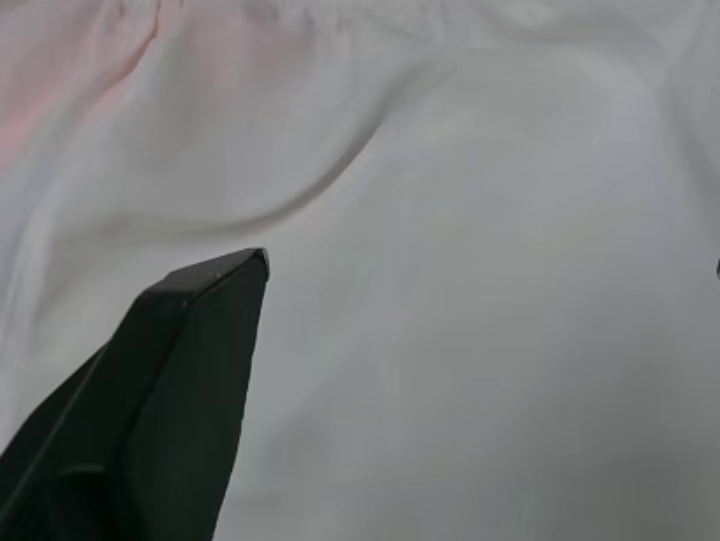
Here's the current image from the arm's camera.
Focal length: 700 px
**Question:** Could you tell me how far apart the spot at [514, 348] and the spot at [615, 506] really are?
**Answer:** 4.5 cm

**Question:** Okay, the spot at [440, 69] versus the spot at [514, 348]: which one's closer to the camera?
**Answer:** The spot at [514, 348]

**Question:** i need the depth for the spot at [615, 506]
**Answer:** 14.9 cm

